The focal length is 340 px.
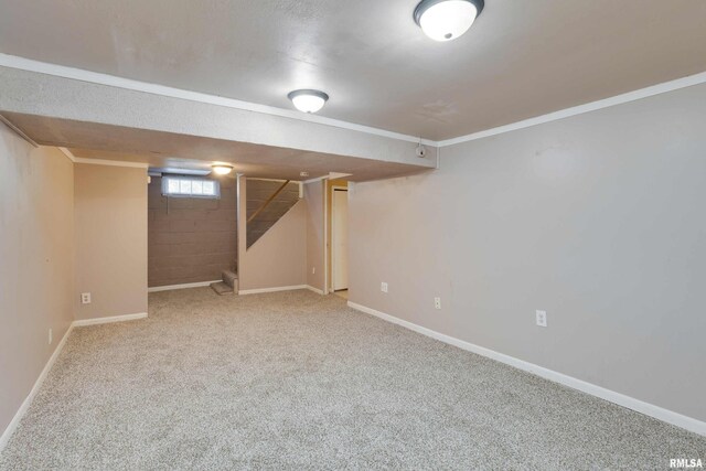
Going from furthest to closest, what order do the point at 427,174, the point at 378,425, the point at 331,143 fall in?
1. the point at 427,174
2. the point at 331,143
3. the point at 378,425

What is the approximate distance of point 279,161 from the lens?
346 centimetres

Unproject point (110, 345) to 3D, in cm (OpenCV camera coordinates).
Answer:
(-251, 114, 350)

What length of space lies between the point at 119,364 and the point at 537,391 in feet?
11.7

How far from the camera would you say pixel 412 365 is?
3070mm

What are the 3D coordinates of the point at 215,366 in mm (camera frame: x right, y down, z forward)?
(-1233, 1179, 3033)

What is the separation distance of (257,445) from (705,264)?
2.89 metres

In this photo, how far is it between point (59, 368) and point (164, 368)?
0.90 m

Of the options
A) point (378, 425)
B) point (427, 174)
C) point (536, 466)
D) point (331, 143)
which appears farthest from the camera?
point (427, 174)

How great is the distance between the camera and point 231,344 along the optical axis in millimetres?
3570

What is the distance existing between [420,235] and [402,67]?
2.29 metres

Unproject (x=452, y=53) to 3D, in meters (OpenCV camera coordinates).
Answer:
(0.52, -0.95, 1.76)

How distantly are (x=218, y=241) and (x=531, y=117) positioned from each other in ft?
19.6

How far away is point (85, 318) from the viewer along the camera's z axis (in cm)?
420

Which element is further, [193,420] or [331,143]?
[331,143]

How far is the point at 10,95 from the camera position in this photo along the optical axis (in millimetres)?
1815

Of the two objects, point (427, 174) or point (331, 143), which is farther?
point (427, 174)

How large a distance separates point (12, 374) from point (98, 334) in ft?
6.22

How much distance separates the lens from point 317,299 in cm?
561

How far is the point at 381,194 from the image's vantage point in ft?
14.8

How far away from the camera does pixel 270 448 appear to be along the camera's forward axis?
1941 mm

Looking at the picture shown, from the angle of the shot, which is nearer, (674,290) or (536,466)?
(536,466)

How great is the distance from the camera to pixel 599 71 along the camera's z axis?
1974 mm
